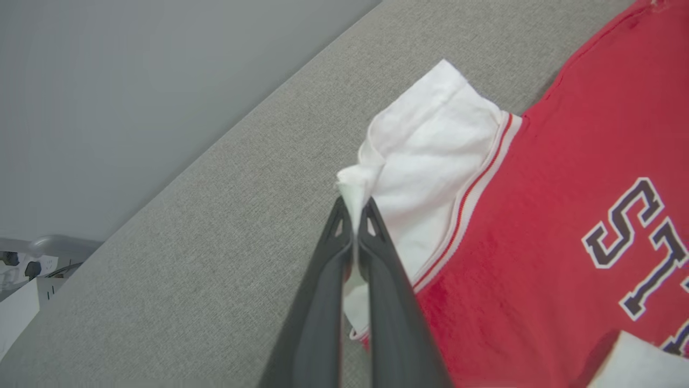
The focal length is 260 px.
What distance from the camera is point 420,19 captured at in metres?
0.266

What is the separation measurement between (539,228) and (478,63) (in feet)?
0.478

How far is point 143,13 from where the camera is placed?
30.0 centimetres

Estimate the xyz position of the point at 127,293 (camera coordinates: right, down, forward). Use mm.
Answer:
(-182, 92, 212)

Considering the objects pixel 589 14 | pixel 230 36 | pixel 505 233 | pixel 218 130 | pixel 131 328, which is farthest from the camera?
pixel 218 130

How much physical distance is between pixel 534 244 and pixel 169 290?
267mm

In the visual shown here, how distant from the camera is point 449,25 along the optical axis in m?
0.251

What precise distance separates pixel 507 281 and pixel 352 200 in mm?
133

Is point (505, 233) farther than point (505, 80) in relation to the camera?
No

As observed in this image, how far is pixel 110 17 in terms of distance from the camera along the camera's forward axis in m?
0.282

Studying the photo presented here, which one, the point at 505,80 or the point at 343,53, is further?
the point at 343,53

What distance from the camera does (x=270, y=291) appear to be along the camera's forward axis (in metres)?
0.186

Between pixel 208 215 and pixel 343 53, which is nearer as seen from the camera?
pixel 208 215

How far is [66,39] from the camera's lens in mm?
268

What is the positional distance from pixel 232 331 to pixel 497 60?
0.300 m

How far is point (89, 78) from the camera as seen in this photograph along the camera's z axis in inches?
12.11

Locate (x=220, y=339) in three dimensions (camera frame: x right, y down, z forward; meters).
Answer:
(-0.087, 0.110, 0.181)

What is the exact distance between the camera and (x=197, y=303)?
0.635 ft

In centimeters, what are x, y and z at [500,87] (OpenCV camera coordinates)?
(12.8, -7.9, 21.1)

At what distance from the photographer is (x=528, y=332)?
15.1 cm

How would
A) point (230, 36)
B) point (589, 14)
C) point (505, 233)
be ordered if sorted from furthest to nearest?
1. point (230, 36)
2. point (589, 14)
3. point (505, 233)

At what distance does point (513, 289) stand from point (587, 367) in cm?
5.7

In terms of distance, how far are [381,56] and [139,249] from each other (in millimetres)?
287
